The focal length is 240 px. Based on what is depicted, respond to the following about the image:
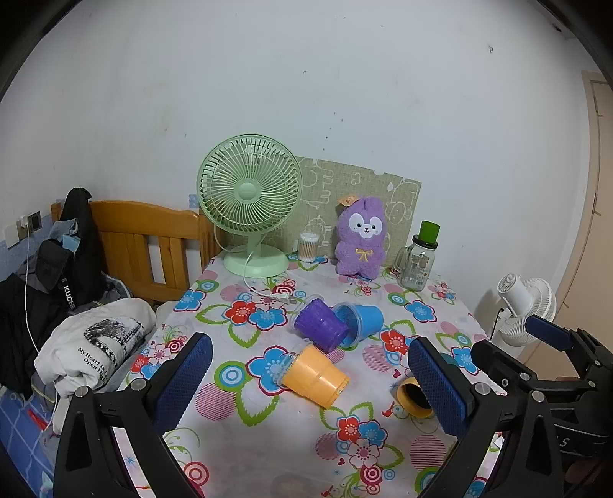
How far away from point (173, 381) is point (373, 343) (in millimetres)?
388

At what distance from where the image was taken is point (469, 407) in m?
0.055

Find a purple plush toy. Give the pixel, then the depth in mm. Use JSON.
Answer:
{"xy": [362, 238], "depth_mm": 594}

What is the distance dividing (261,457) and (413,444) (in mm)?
194

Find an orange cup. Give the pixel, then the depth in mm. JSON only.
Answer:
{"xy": [313, 379], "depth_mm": 262}

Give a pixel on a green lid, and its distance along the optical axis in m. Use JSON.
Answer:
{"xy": [429, 231], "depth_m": 0.542}

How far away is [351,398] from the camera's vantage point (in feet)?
0.961

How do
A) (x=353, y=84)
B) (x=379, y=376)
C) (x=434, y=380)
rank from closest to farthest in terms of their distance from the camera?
(x=434, y=380) < (x=379, y=376) < (x=353, y=84)

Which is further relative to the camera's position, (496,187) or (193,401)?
(496,187)

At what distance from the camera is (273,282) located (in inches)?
21.76

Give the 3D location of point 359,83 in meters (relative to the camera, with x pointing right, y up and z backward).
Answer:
(0.140, 0.504, -0.492)

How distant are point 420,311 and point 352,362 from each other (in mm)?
255

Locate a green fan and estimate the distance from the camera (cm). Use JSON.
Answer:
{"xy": [249, 199], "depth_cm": 43.2}

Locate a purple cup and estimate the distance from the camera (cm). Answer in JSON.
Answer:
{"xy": [321, 323], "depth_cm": 35.9}

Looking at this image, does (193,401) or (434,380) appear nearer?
(434,380)

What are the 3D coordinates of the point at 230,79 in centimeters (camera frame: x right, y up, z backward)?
(-22.0, 53.1, -48.2)

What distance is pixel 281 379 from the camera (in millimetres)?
296

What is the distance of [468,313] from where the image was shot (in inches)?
20.76

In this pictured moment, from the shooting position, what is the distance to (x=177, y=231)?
645 mm

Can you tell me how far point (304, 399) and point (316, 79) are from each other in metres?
0.719

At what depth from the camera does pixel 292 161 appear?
43.1 centimetres

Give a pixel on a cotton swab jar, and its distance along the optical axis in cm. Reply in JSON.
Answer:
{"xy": [307, 246], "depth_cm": 66.1}

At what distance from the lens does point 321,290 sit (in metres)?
0.549
